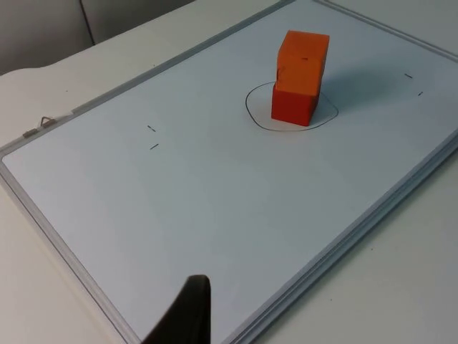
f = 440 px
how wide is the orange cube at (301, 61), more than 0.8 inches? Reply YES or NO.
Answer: YES
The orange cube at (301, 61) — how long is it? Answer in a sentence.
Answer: Physically, the orange cube at (301, 61) is about 4.3 inches in length.
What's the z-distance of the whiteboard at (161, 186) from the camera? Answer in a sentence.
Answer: The photo places the whiteboard at (161, 186) at a depth of 20.2 inches.
